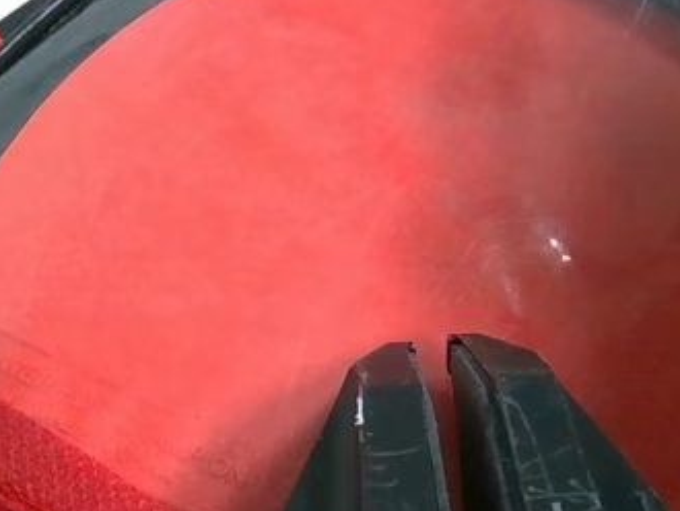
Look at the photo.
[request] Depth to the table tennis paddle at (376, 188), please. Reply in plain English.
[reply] The z-distance from the camera to the table tennis paddle at (376, 188) is 12.1 cm.
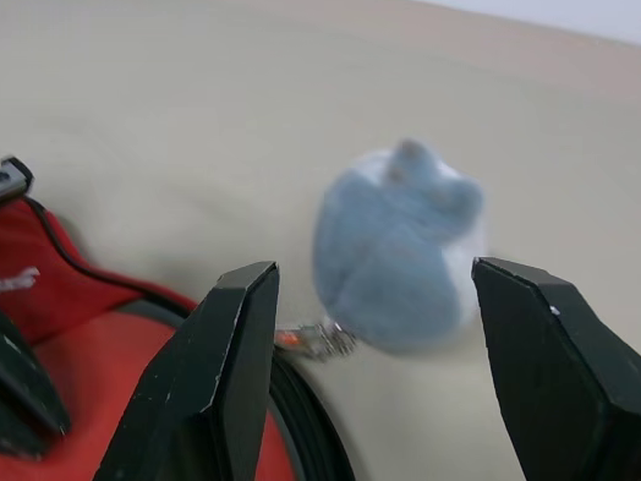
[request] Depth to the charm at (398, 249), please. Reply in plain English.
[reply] The z-distance from the camera to the charm at (398, 249) is 17.1 cm.
